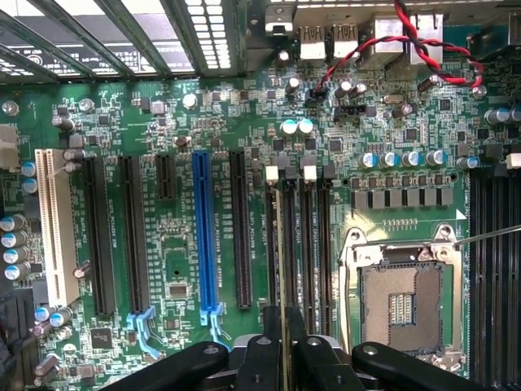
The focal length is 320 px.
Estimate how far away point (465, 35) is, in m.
0.18
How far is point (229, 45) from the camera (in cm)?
14.2
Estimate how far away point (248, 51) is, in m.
0.18
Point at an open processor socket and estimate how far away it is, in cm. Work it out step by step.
Position in the image: (403, 297)
Edges: (340, 300), (462, 297)
Size in the image = √((462 - 340)² + (300 - 297)²) = 122 px
Physical size ≈ 7.7 cm
Depth = focal length × physical size / size in the image = 320 × 7.7 / 122 = 20.2 cm
